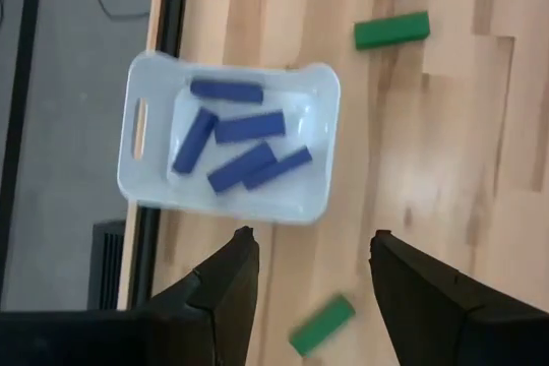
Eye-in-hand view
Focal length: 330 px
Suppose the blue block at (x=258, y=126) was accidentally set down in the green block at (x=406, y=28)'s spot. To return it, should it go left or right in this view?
left

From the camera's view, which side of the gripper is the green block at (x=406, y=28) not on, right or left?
left

